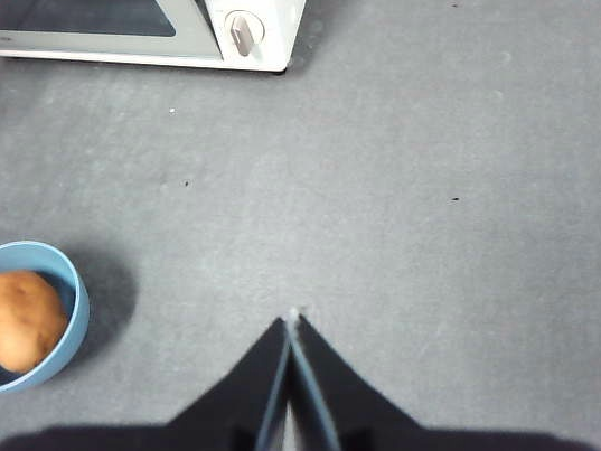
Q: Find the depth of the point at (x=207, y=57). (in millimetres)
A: 505 millimetres
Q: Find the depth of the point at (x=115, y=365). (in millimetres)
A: 405 millimetres
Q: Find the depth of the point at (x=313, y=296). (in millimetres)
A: 413 millimetres
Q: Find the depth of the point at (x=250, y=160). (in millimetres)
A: 485 millimetres
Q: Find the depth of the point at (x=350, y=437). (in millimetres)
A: 69 millimetres
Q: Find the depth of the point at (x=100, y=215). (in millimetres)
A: 474 millimetres
